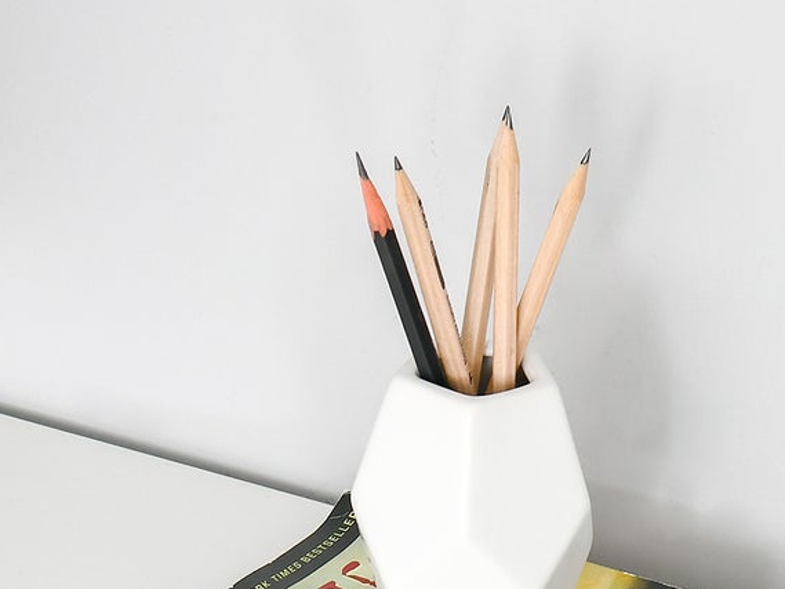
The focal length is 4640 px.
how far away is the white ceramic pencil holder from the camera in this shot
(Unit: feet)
4.8 ft.
